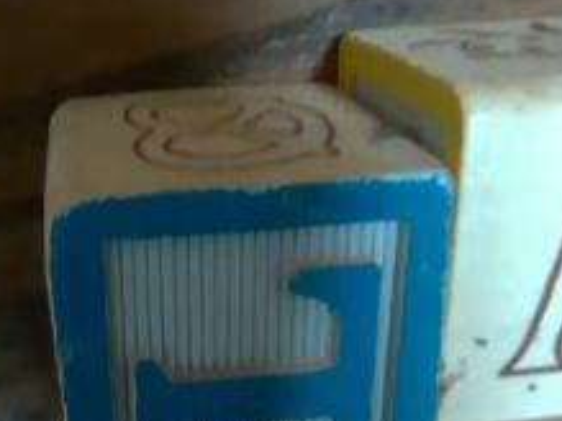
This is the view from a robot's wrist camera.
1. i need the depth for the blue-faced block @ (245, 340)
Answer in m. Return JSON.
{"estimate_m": 0.062}
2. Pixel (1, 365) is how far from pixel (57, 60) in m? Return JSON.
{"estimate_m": 0.035}
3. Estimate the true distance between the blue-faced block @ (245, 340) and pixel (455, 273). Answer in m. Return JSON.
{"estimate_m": 0.017}
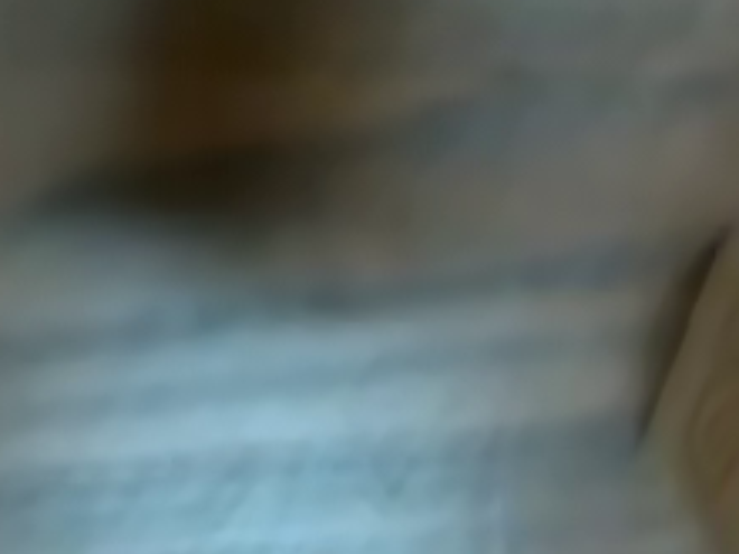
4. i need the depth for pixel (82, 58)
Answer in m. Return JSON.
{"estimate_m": 0.112}
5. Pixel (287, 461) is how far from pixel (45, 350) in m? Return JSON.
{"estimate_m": 0.031}
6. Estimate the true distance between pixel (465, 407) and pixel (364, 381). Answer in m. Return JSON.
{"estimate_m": 0.012}
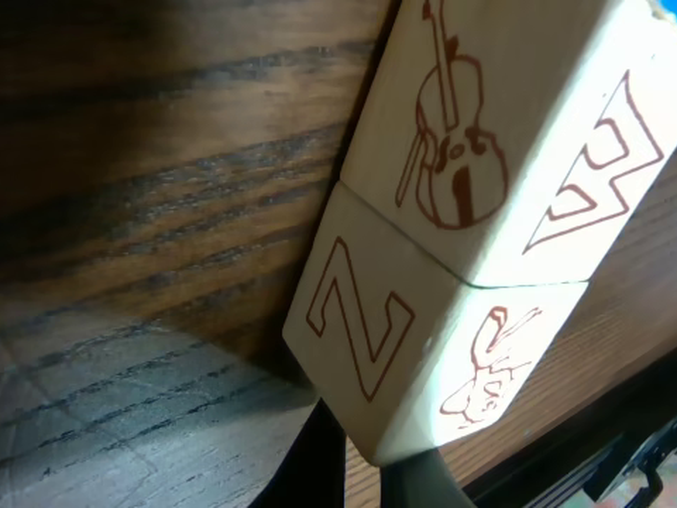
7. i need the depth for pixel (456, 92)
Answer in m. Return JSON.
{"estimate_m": 0.054}
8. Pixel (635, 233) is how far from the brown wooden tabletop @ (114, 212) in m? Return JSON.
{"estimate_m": 0.153}
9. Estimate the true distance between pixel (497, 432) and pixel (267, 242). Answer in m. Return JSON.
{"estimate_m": 0.154}
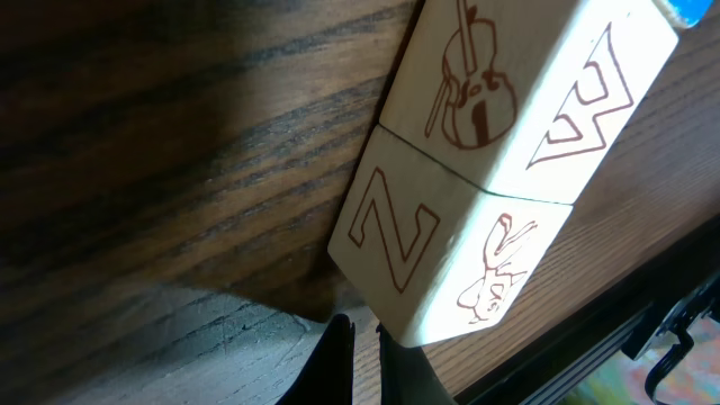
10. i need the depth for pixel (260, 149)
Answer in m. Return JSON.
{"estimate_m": 0.062}
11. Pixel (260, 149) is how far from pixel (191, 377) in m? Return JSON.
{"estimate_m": 0.056}
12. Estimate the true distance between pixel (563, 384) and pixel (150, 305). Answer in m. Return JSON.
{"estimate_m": 0.230}
